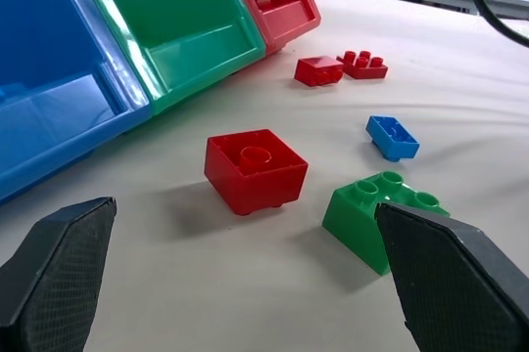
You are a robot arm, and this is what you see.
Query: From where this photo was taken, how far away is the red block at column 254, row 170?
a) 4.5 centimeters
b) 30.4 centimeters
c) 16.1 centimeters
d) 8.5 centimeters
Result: c
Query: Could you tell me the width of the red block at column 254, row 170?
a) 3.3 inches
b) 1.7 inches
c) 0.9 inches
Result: b
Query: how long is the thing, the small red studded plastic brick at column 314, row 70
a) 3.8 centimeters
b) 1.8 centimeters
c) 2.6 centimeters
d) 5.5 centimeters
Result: a
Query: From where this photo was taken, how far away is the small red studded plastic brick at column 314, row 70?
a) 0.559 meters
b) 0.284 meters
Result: b
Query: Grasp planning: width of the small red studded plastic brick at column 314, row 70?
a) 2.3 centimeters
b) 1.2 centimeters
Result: a
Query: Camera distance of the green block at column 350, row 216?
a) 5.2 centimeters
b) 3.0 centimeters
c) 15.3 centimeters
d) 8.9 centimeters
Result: c
